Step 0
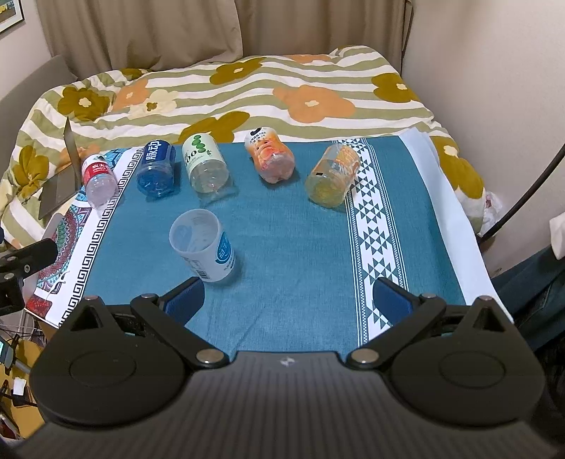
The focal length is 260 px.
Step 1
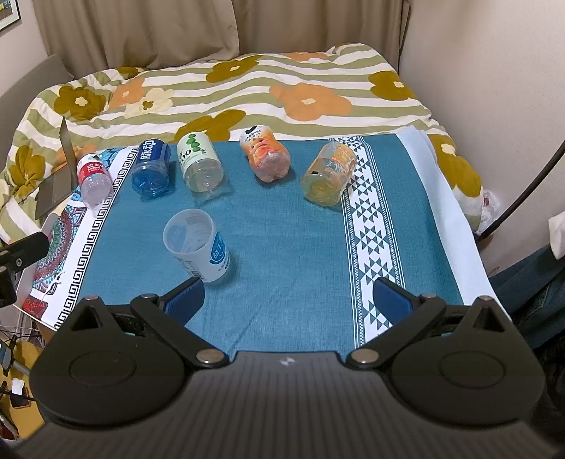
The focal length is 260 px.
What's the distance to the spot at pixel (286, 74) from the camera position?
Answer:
About 96.0 centimetres.
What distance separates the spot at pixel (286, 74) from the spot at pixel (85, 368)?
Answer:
Straight line: 110.7 centimetres.
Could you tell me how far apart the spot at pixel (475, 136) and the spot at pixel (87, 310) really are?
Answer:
104.7 centimetres
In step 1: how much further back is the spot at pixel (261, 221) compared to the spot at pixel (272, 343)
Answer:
It's 9.7 centimetres farther away.
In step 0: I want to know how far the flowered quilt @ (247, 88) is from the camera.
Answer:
90.3 centimetres from the camera.
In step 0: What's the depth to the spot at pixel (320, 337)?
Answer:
It's roughly 26.6 centimetres from the lens.
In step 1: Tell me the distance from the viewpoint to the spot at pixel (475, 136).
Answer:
It's roughly 73.2 centimetres from the lens.
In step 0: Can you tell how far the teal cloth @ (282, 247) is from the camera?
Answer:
I'd say 33.9 centimetres.
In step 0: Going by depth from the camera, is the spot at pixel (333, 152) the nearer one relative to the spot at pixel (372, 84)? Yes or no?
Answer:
yes
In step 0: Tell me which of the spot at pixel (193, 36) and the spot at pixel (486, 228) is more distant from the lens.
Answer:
the spot at pixel (193, 36)
